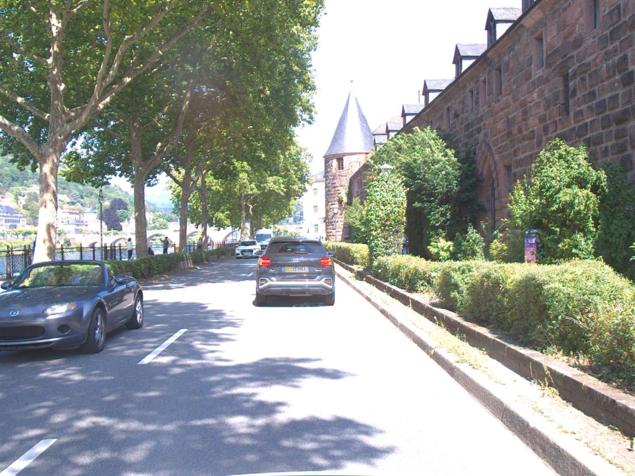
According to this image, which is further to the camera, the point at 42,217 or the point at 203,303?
the point at 42,217

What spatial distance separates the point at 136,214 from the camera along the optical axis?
114 ft

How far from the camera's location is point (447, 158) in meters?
29.3

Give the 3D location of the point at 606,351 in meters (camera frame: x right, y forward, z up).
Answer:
(2.44, 5.41, -0.91)

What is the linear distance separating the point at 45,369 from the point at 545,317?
5.80 m

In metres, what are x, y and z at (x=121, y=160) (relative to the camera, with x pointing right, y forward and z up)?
(-14.56, 47.71, 5.51)

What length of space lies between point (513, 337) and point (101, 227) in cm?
2809

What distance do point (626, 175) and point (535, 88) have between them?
27.3ft

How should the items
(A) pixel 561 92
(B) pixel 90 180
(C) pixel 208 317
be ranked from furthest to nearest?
(B) pixel 90 180, (A) pixel 561 92, (C) pixel 208 317

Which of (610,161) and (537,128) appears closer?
(610,161)

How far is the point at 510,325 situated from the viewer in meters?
8.01

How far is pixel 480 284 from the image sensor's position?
8.90m

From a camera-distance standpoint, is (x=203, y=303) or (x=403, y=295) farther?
(x=203, y=303)

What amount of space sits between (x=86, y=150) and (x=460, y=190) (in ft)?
95.2

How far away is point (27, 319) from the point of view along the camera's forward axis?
8.46 meters

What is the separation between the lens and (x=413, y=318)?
10.6 meters

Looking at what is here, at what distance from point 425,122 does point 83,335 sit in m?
33.9

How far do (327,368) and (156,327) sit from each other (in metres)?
4.62

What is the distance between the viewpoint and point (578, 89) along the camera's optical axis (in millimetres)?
19448

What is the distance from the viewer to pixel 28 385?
6.79 metres

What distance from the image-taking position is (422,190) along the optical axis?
29783 mm

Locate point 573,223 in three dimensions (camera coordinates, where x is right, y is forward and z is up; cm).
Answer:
(679, 1697, 36)

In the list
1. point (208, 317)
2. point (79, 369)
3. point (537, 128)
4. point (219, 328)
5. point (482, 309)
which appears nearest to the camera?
point (79, 369)
